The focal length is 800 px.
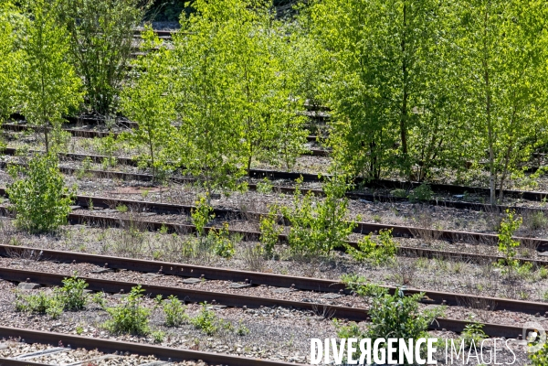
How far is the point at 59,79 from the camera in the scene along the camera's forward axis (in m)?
21.1

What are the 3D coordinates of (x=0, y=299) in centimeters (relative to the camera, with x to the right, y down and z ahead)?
(-394, 168, 1155)

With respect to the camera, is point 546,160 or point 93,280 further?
point 546,160

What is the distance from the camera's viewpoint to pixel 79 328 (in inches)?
401

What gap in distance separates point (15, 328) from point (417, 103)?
38.5 feet

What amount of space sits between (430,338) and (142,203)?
346 inches

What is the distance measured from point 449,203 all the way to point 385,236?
14.6 ft

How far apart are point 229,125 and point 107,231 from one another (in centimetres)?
362

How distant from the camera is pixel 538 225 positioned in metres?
15.6

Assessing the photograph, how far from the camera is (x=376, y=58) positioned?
62.4ft

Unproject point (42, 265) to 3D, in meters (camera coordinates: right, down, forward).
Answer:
(-3.78, 1.35, 13.09)

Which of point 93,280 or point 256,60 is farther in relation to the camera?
point 256,60

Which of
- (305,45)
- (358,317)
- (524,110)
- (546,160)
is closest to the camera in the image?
(358,317)

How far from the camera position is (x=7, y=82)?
2244 cm

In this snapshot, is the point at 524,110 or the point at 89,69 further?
the point at 89,69

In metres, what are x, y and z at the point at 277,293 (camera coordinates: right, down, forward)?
(0.05, 1.62, 11.80)

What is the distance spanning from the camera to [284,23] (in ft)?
106

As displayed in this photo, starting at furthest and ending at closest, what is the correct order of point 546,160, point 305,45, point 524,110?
point 305,45 > point 546,160 > point 524,110

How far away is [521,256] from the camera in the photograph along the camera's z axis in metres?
13.6

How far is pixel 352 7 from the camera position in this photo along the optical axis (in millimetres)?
20047

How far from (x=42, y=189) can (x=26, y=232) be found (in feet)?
2.90

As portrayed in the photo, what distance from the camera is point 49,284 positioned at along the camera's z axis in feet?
40.3

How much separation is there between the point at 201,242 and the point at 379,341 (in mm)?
5550
